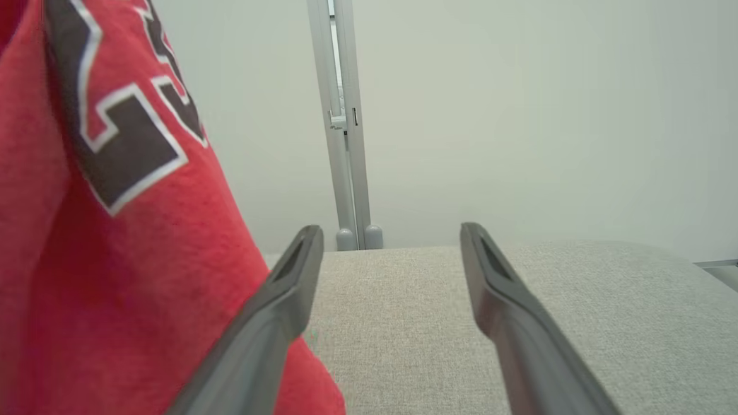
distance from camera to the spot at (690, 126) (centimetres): 59
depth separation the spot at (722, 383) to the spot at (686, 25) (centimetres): 29
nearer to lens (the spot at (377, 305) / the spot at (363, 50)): spot at (377, 305)
